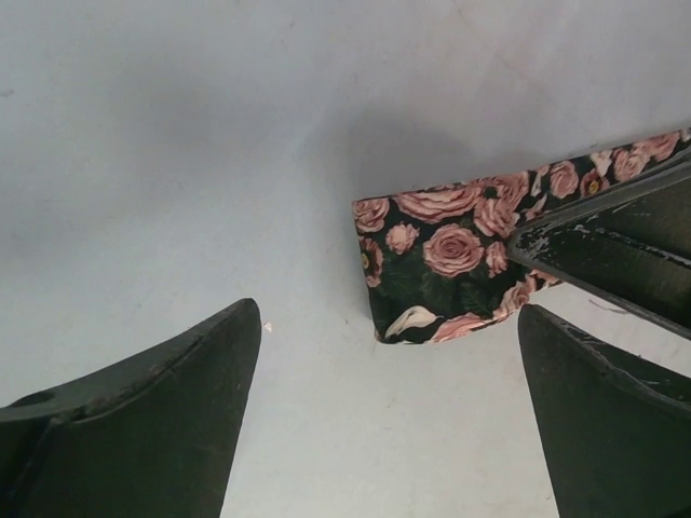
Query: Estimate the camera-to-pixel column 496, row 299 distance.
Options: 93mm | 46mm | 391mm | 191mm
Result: 191mm
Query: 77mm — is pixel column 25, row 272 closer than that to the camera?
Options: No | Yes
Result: No
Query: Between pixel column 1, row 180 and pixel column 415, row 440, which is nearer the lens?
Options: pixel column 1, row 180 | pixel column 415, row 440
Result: pixel column 1, row 180
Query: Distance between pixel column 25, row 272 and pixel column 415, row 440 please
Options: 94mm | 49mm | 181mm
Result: 181mm
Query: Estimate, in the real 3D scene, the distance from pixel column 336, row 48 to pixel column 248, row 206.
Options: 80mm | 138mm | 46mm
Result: 80mm
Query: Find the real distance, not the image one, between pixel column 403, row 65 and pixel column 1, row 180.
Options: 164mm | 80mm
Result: 164mm
